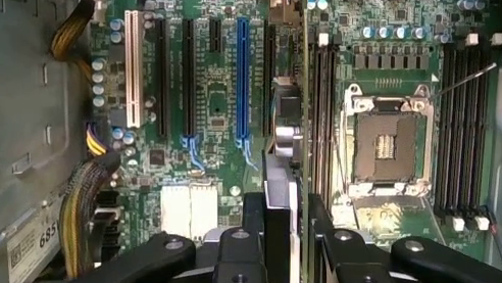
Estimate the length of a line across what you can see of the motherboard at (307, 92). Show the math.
Real size ≈ 31.5 cm
Edge pixels: (92, 88), (493, 96)
Apparent size = √((493 − 92)² + (96 − 88)²) = 401 px
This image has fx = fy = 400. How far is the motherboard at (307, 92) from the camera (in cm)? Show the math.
Distance = focal length × real size / apparent size = 400 × 31.5 / 401 = 31.4 cm
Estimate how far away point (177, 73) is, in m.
0.308
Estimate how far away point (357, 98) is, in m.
0.313
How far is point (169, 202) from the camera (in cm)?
31.4
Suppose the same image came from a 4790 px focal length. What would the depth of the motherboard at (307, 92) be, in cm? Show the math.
Distance = focal length × real size / apparent size = 4790 × 31.5 / 401 = 376.3 cm
